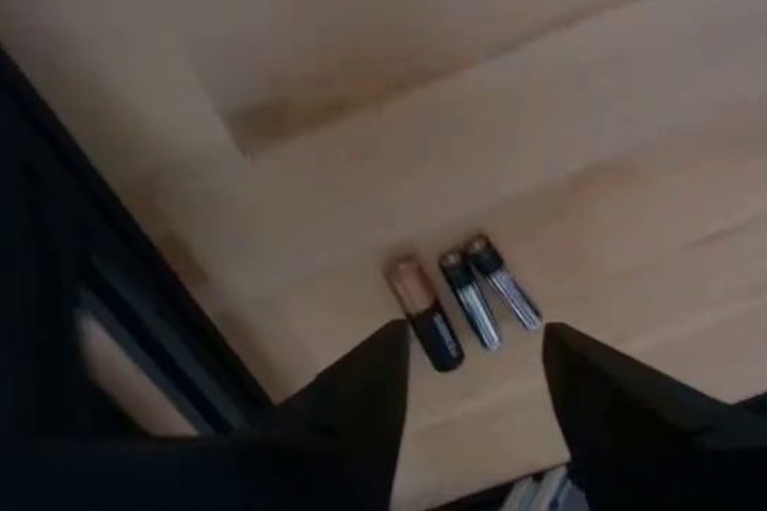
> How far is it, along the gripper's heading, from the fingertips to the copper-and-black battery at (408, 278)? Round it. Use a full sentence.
For the fingertips to be even with the copper-and-black battery at (408, 278), the arm must advance 6 cm.
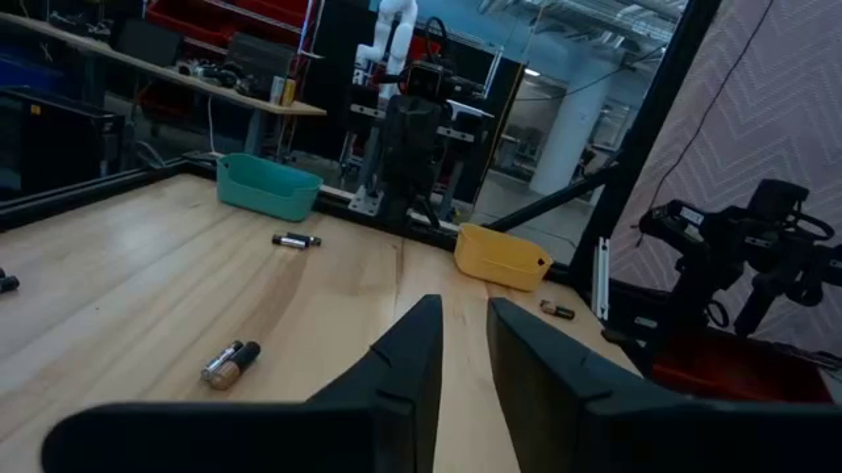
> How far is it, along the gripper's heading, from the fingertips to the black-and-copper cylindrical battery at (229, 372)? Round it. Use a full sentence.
For the fingertips to be even with the black-and-copper cylindrical battery at (229, 372), the arm must advance 17 cm.
